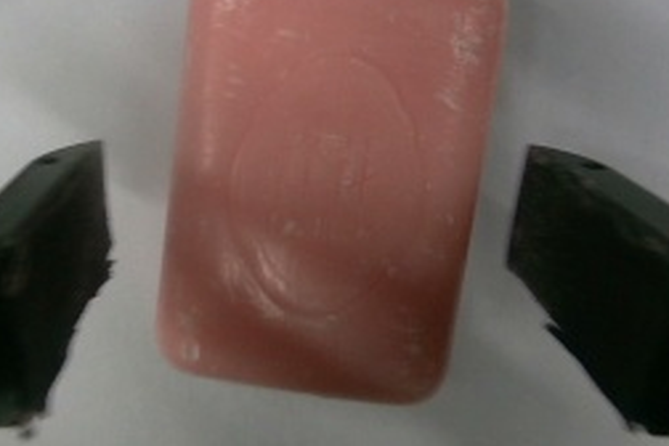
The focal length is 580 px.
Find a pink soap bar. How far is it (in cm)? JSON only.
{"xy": [349, 35], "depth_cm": 9.1}
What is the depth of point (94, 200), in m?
0.09
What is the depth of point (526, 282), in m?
0.09
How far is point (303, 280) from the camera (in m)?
0.10
